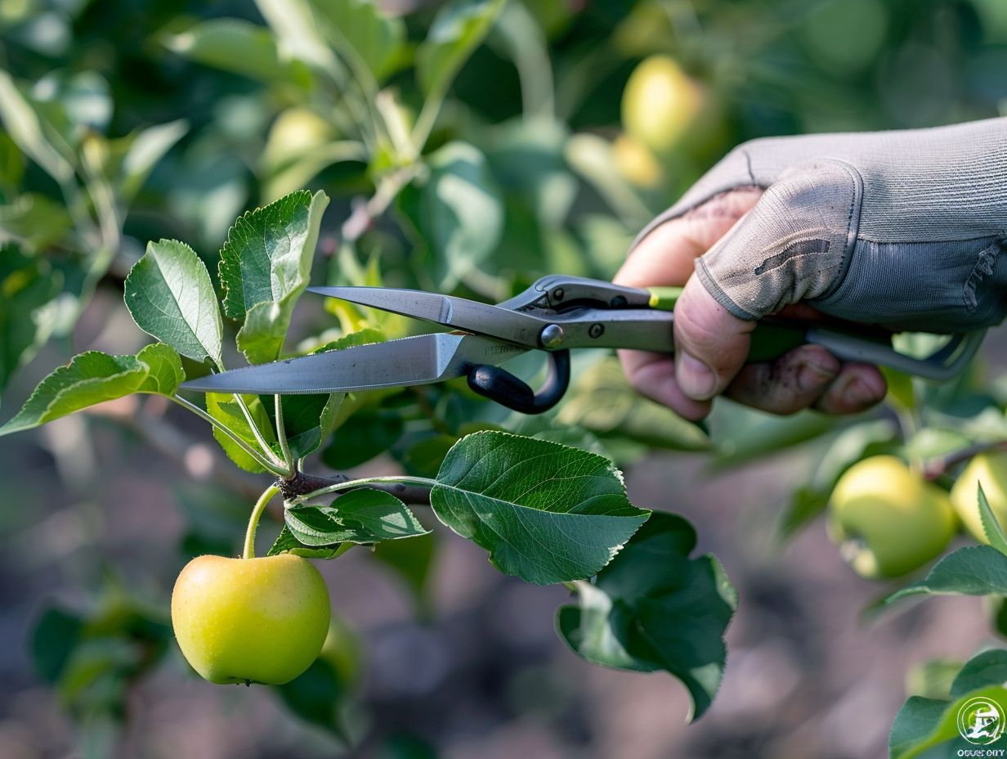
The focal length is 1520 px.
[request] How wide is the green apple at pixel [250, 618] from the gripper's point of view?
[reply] About 1.7 in, judging by the image.
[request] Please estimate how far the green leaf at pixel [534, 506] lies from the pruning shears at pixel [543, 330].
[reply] I get 2.7 in.
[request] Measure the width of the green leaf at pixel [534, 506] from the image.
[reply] Approximately 1.5 in.
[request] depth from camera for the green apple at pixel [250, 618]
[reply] It's about 15.9 in away.
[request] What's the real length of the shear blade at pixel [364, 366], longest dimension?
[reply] Best guess, 3.7 in.
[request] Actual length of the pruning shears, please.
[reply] Approximately 9.5 in.
